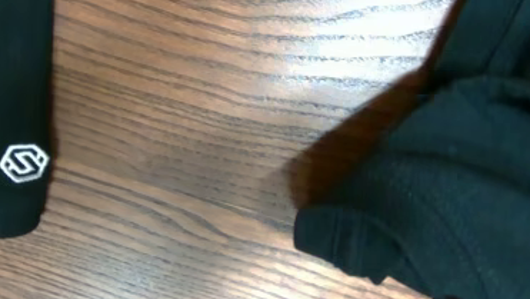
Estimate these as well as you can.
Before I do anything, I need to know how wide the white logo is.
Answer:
approximately 0.019 m
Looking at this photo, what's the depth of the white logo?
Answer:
approximately 0.200 m
